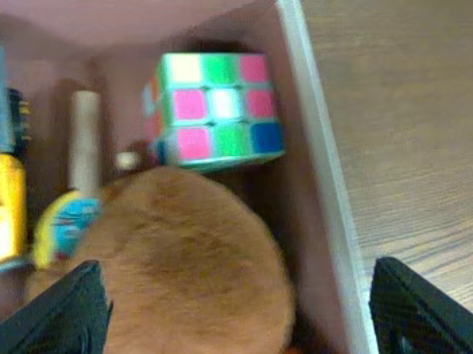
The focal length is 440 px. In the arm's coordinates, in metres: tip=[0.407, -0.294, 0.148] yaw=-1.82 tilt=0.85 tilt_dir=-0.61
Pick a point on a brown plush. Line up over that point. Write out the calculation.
Brown plush: pixel (183, 248)
Spot straight below the gripper: (165, 278)
Offset right in the picture ≈ 0.007 m
Offset up in the picture ≈ 0.011 m
Picture right, in the arm's axes = (cos(yaw), sin(yaw)) = (cos(-1.82), sin(-1.82)) = (-0.247, -0.969)
Picture up, in the arm's axes = (-sin(yaw), cos(yaw)) = (0.969, -0.247)
Move = offset right × picture right + offset up × picture up = 0.007 × (-0.247, -0.969) + 0.011 × (0.969, -0.247) = (0.009, -0.009) m
New position = tip + move = (0.407, -0.294) + (0.009, -0.009) = (0.416, -0.303) m
Distance to move = √(0.009² + (-0.009)²) = 0.013 m
Lined up before the move (within 0.02 m)? 0.013 < 0.02, so yes
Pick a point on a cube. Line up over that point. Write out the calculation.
Cube: pixel (210, 111)
Spot straight below the gripper: (165, 278)
Offset right in the picture ≈ 0.023 m
Offset up in the picture ≈ 0.078 m
Picture right, in the arm's axes = (cos(yaw), sin(yaw)) = (cos(-1.82), sin(-1.82)) = (-0.247, -0.969)
Picture up, in the arm's axes = (-sin(yaw), cos(yaw)) = (0.969, -0.247)
Move = offset right × picture right + offset up × picture up = 0.023 × (-0.247, -0.969) + 0.078 × (0.969, -0.247) = (0.070, -0.042) m
New position = tip + move = (0.407, -0.294) + (0.070, -0.042) = (0.477, -0.336) m
Distance to move = √(0.070² + (-0.042)²) = 0.082 m
Lined up before the move (within 0.02 m)? 0.082 ≥ 0.02, so no
